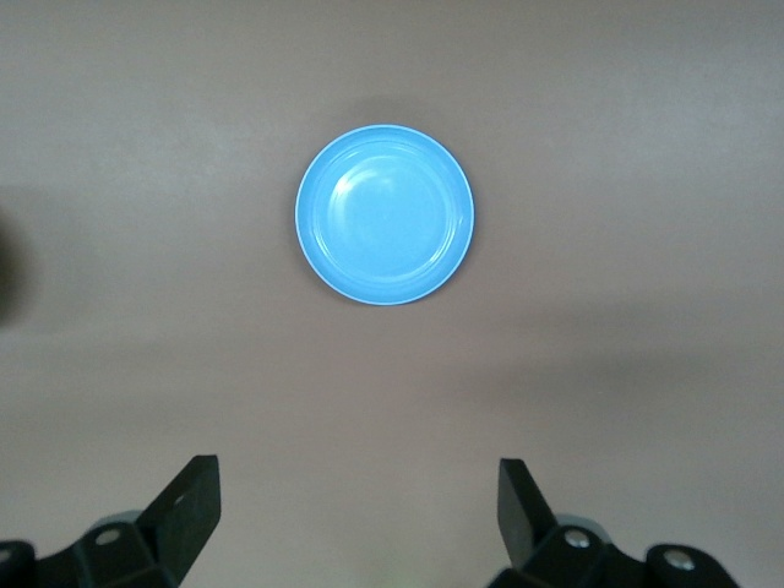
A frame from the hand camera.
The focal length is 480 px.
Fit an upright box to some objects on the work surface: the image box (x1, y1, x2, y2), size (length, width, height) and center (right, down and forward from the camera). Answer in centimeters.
1. blue plate: [295, 125, 474, 305], [19.3, 19.1, 1.8], [-0.9, -8.8, 53.6] cm

